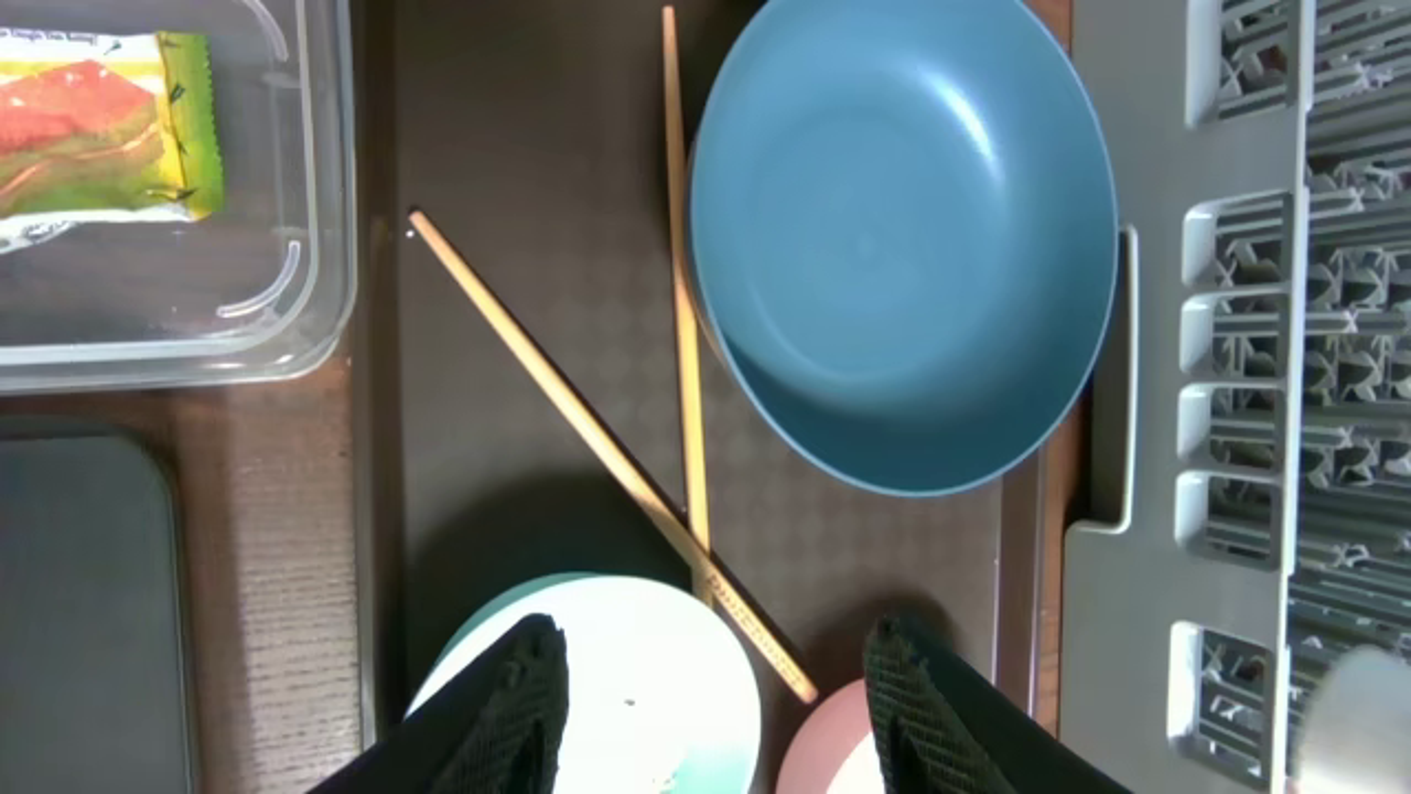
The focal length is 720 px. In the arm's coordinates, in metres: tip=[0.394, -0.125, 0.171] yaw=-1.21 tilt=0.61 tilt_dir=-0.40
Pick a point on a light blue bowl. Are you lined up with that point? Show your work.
Light blue bowl: pixel (905, 197)
Where the gripper would land if it went straight down: (493, 478)
Error right in the picture ≈ 0.177 m
Error up in the picture ≈ 0.117 m
Picture right, in the arm's axes = (cos(yaw), sin(yaw)) = (cos(-1.21), sin(-1.21)) = (0.353, -0.936)
Picture up, in the arm's axes = (-sin(yaw), cos(yaw)) = (0.936, 0.353)
Move = error right × picture right + error up × picture up = 0.177 × (0.353, -0.936) + 0.117 × (0.936, 0.353) = (0.172, -0.124) m
Goal = tip + move = (0.394, -0.125) + (0.172, -0.124) = (0.566, -0.249) m
Length of the move = √(0.172² + (-0.124)²) = 0.212 m
Lined up (within 0.02 m)? 0.212 ≥ 0.02, so no
